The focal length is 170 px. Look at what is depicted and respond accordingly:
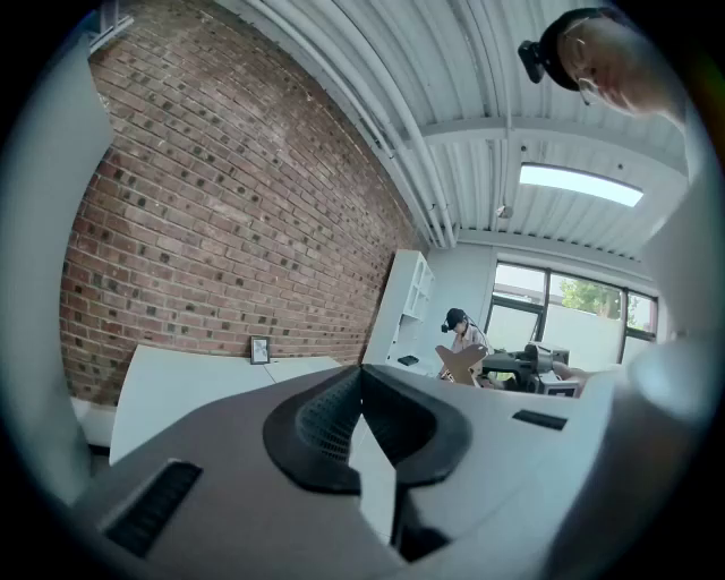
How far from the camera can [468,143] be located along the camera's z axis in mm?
1220

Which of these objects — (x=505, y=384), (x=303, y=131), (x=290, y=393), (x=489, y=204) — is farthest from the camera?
(x=489, y=204)

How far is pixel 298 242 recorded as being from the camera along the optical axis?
0.967 meters

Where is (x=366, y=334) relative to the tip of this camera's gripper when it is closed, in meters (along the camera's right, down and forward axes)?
(0.047, 0.455, 1.655)

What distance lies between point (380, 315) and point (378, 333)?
18.3 cm

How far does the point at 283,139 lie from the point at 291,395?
114.8 cm

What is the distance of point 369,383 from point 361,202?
1.426 m

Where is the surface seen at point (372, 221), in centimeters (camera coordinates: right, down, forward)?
(9.7, -58.3, 146.5)

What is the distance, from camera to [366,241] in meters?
1.461

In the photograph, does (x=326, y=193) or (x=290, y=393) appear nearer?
(x=290, y=393)

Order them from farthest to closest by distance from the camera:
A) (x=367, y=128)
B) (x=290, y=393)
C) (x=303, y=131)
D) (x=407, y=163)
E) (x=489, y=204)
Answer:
(x=489, y=204) → (x=407, y=163) → (x=367, y=128) → (x=303, y=131) → (x=290, y=393)

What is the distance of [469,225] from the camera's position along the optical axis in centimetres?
245.0

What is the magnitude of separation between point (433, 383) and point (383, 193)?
173.0 centimetres

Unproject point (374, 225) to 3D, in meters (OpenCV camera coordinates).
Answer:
(0.119, -0.554, 1.502)

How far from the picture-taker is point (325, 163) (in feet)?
3.177

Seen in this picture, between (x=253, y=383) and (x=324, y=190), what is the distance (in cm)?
115.3

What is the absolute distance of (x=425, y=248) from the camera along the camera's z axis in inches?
105.92

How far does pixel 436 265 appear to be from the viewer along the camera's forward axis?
2.688 m

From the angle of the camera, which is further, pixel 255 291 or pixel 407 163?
pixel 407 163

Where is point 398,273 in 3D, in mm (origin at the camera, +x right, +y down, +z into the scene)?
(376, -135, 1716)

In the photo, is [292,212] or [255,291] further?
[292,212]

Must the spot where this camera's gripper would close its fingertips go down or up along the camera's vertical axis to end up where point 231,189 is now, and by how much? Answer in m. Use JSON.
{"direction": "up", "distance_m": 0.502}

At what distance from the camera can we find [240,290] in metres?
0.761

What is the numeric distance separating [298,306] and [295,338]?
0.729 feet

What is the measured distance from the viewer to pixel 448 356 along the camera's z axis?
298 mm

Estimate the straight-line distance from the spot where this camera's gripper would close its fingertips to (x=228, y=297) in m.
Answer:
0.896

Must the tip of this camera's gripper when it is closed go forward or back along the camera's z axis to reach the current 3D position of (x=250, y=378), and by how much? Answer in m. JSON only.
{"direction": "forward", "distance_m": 0.543}
